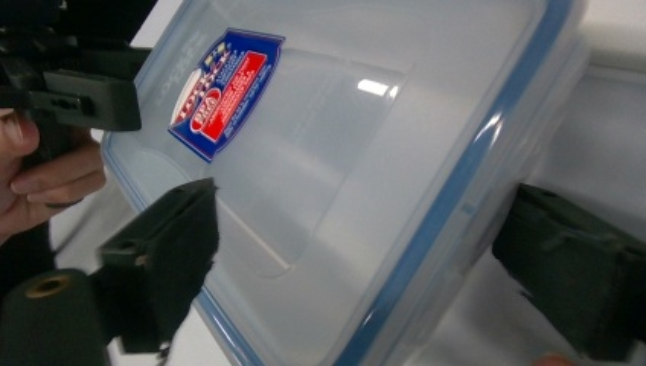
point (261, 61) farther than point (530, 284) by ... 1.9 inches
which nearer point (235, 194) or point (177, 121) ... point (235, 194)
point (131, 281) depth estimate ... 2.4 inches
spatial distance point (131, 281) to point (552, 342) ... 4.7 inches
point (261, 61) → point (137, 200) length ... 3.0 inches
